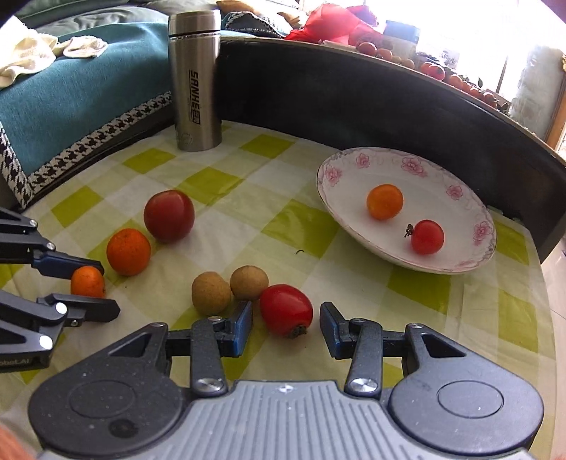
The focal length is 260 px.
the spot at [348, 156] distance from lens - 11 inches.
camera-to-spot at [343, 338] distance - 4 inches.
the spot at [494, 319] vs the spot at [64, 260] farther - The spot at [494, 319].
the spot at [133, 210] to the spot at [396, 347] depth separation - 5 inches.
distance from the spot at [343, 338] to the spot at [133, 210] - 9 inches.
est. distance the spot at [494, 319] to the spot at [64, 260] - 13 inches.
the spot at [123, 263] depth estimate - 6 inches.
